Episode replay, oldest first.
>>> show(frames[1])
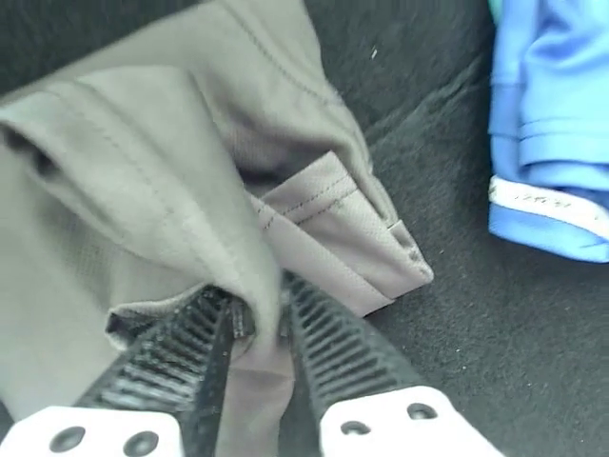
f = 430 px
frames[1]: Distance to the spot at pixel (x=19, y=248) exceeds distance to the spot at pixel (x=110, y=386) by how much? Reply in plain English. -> The spot at pixel (x=19, y=248) is 76 mm farther back.
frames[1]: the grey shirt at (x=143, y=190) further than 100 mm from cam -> Yes
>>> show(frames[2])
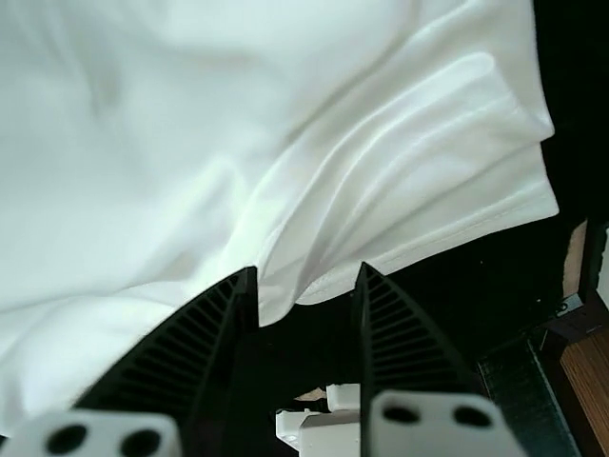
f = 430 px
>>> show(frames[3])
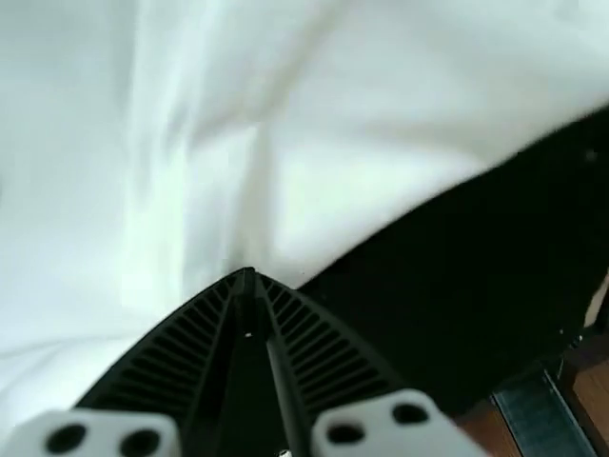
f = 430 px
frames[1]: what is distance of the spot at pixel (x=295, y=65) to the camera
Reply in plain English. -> 160 mm or so.
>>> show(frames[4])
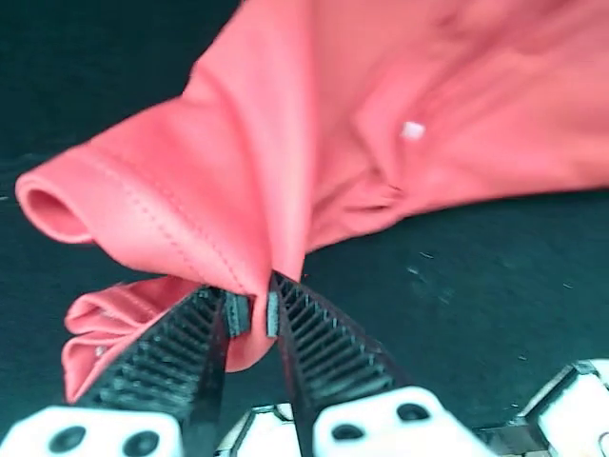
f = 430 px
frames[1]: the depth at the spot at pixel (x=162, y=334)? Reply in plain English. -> Roughly 117 mm.
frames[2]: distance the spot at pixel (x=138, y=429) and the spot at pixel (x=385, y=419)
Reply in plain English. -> About 41 mm.
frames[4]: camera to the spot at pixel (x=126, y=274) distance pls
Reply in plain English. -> The depth is 260 mm.
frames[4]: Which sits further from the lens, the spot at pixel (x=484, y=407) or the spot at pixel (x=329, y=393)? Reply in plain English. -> It would be the spot at pixel (x=484, y=407).
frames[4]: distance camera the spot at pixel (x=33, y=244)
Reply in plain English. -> It's about 257 mm away.
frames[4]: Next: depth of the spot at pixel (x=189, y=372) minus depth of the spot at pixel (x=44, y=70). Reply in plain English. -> Just about -128 mm.
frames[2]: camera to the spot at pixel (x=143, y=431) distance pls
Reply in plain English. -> 71 mm or so.
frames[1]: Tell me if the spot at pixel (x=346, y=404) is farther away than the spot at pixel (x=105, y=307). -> No
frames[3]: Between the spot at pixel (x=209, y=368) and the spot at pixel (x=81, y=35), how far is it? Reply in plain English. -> That's roughly 89 mm.
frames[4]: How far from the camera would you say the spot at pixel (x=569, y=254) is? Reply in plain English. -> It's about 231 mm away.
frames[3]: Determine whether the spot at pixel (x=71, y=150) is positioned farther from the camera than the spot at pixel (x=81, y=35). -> Yes
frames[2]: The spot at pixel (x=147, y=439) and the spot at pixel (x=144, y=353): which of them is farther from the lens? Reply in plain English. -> The spot at pixel (x=144, y=353), it's more distant.
